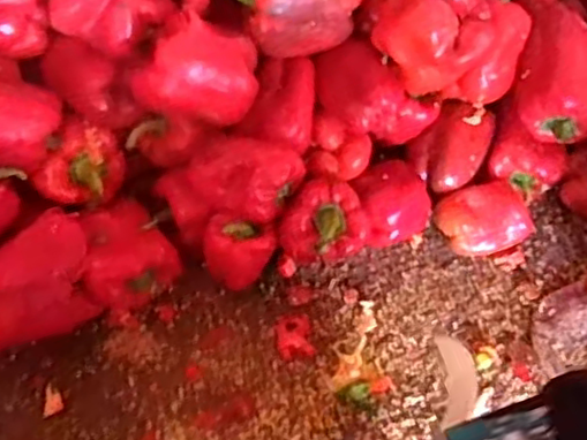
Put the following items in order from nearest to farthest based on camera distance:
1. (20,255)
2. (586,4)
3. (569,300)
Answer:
(20,255)
(569,300)
(586,4)

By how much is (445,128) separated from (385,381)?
0.28 m

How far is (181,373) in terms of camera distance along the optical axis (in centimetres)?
76.5

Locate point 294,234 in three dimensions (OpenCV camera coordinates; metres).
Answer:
(0.001, 0.014, 0.734)

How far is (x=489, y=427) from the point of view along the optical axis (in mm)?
245

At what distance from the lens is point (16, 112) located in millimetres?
721

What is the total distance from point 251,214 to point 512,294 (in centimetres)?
29.0

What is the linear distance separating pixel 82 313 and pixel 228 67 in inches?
10.81

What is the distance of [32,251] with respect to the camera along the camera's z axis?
2.302ft

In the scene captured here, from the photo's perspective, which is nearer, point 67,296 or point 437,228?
point 67,296

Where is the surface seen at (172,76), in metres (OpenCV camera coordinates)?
(-0.108, -0.128, 0.677)

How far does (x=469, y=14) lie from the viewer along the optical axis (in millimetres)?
700

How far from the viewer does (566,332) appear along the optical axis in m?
0.77

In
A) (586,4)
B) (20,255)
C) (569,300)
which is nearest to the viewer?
(20,255)

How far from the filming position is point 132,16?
27.85 inches

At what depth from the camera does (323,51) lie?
0.77 meters

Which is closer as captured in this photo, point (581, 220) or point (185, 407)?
point (185, 407)

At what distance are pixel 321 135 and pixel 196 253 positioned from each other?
0.18 metres

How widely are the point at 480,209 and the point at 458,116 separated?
0.10 meters

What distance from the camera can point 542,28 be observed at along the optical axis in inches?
30.78

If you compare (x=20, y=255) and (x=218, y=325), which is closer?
(x=20, y=255)

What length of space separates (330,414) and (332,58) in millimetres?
358

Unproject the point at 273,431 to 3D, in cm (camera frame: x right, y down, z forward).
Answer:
(-1.9, 20.4, 72.9)
